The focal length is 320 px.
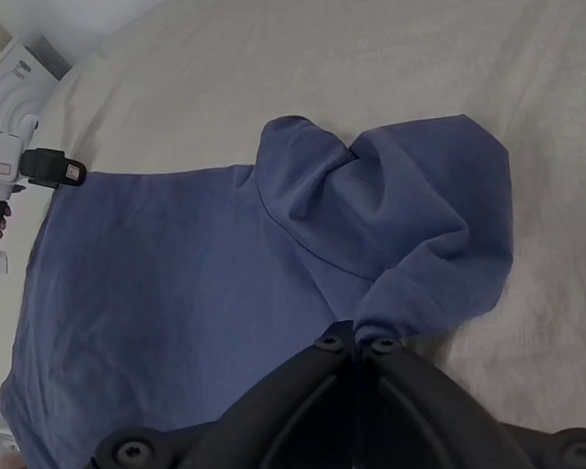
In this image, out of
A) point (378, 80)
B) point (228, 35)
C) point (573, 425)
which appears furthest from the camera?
point (228, 35)

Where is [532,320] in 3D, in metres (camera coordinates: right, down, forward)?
(0.106, 0.045, 0.116)

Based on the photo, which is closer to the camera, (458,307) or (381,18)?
(458,307)

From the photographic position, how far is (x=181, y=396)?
0.196 metres

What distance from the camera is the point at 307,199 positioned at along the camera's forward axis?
0.162 metres

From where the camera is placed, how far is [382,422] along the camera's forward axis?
3.22 inches

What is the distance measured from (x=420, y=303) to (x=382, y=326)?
0.68 inches

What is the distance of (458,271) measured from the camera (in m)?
0.119

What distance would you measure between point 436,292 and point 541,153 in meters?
0.104

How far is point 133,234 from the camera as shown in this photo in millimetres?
274

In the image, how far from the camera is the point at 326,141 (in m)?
0.169

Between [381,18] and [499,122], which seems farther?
[381,18]

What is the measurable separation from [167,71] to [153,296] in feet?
1.132

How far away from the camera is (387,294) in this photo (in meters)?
0.117

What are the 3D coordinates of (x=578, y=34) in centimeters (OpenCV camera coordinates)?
(20.7, -14.3, 13.4)

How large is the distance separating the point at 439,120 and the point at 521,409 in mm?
148

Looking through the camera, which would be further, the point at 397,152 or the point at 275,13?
the point at 275,13

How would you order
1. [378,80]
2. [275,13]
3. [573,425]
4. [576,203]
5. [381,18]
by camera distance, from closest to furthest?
[573,425]
[576,203]
[378,80]
[381,18]
[275,13]

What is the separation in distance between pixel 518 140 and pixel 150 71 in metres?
0.525

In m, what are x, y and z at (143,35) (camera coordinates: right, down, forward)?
(-0.389, -0.454, 0.628)

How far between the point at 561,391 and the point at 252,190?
0.701ft

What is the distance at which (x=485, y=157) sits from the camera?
0.422ft

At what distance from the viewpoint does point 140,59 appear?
52.4 centimetres
